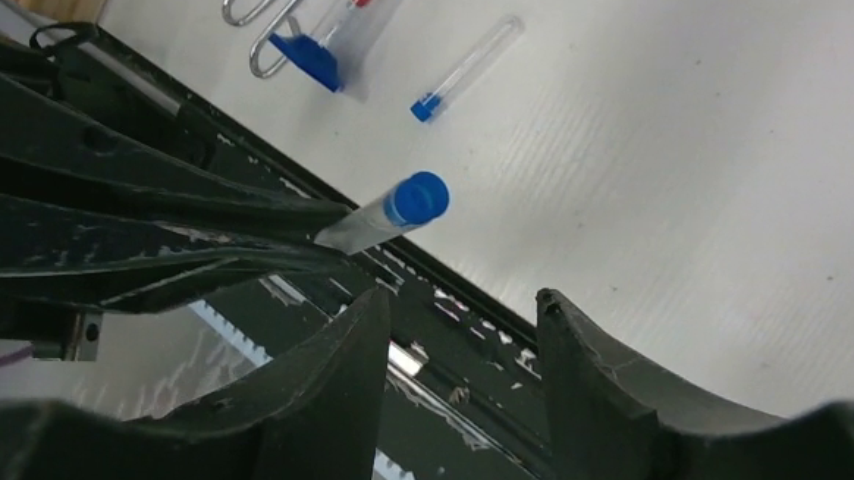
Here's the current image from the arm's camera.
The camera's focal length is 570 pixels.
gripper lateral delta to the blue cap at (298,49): Left 10.2 cm.
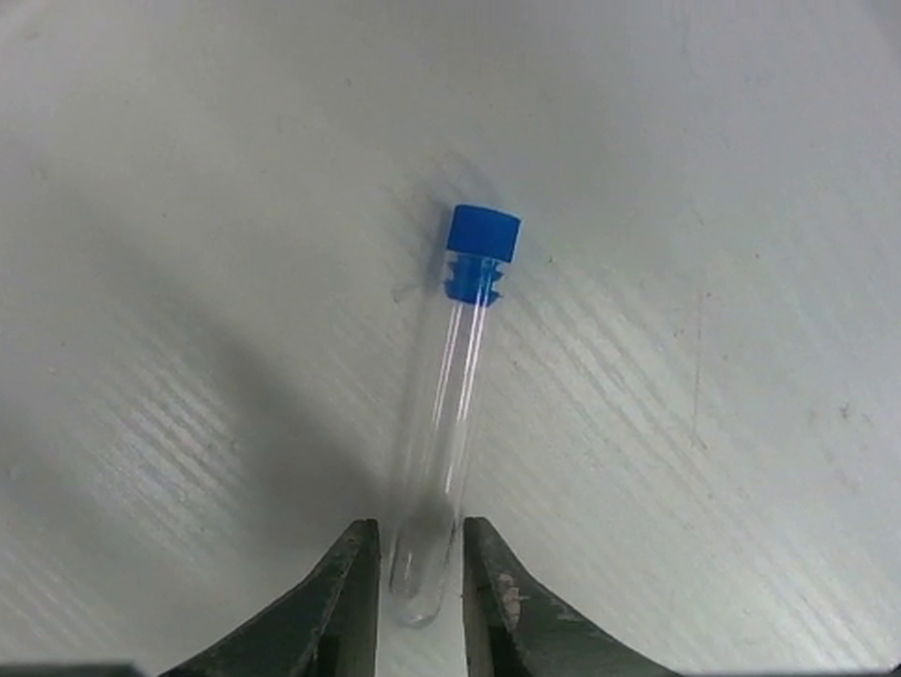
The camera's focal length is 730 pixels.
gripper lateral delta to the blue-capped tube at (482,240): Right 1.2 cm.
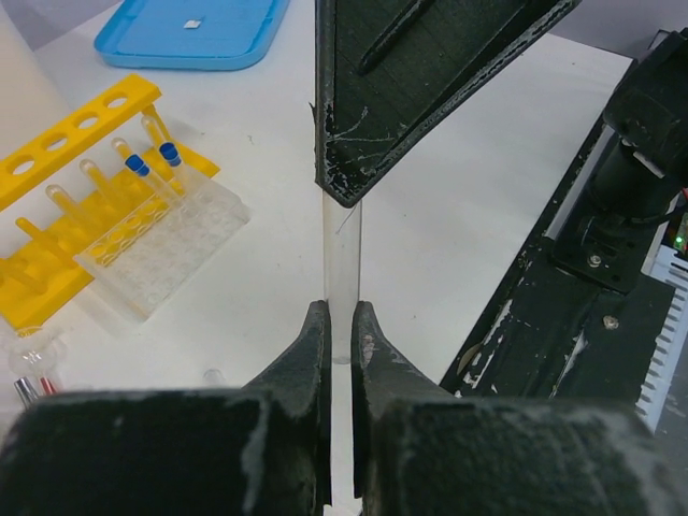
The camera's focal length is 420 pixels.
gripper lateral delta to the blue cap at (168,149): Left 14.7 cm.
